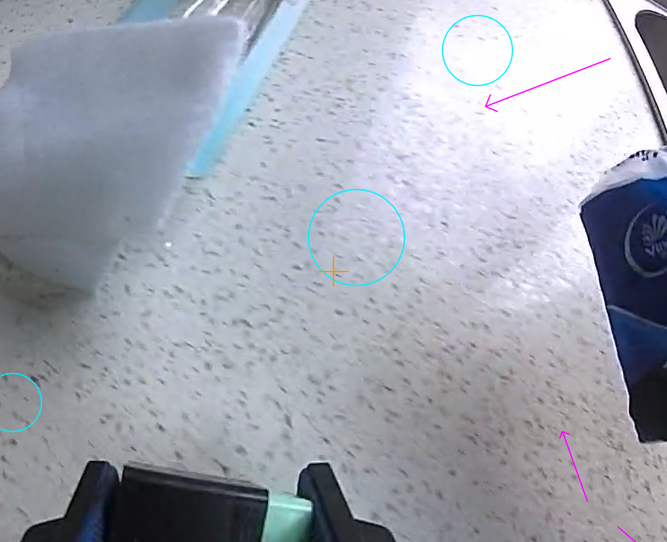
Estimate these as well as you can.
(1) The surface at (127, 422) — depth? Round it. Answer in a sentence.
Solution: It's roughly 15 centimeters from the lens.
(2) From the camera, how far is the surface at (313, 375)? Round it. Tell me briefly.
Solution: 17 centimeters or so.
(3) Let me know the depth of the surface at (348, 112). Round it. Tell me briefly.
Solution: Estimated at 22 centimeters.
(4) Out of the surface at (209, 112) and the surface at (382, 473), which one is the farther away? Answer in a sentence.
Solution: The surface at (382, 473) is more distant.
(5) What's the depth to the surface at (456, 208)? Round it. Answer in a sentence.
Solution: The surface at (456, 208) sits about 21 centimeters away.
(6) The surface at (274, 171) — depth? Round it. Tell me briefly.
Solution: 20 centimeters or so.
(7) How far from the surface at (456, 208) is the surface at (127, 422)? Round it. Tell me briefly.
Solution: Somewhere around 14 centimeters.
